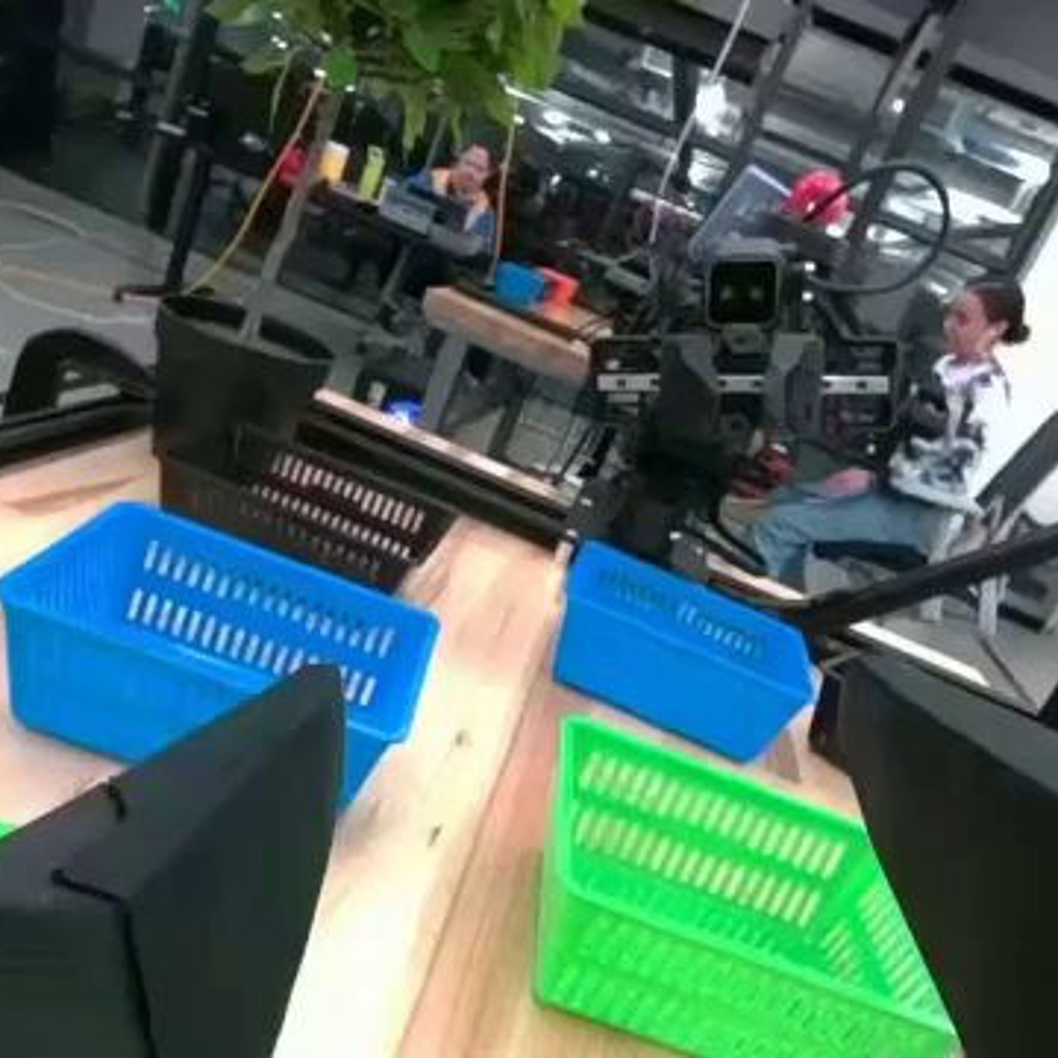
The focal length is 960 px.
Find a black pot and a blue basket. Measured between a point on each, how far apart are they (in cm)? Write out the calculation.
Black pot: pixel (233, 383), depth ~ 59.9 cm
Blue basket: pixel (668, 650), depth ~ 54.4 cm
Offset in the image plane ~ 31.0 cm
Depth offset = 59.9 - 54.4 = 5.5 cm
Total distance = sqrt(offset in the image plane**2 + depth offset**2) = sqrt(31.0**2 + 5.5**2) = 31.5 cm
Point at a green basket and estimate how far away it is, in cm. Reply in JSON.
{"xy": [695, 971], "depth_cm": 30.8}
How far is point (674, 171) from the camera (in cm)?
459.8
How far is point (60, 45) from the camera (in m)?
4.564
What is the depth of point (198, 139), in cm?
412.1
